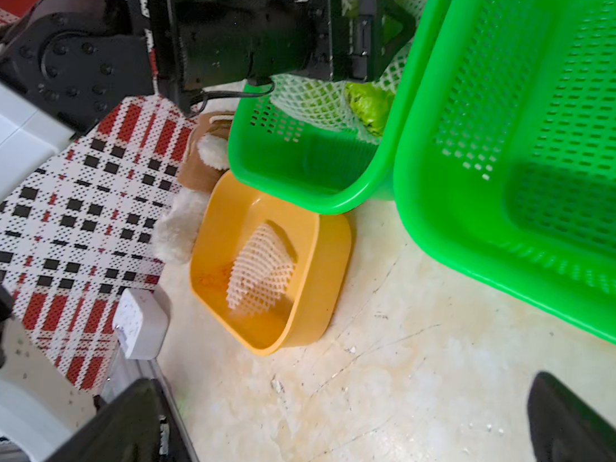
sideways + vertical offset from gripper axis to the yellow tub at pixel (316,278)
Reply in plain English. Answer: Aligning the claw with the yellow tub at pixel (316,278) in the gripper's frame takes 0.019 m to the left and 0.145 m down.
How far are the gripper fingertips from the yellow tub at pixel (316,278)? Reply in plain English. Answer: From the fingertips, the distance to the yellow tub comes to 0.269 m.
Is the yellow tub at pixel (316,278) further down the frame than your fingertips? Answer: No.
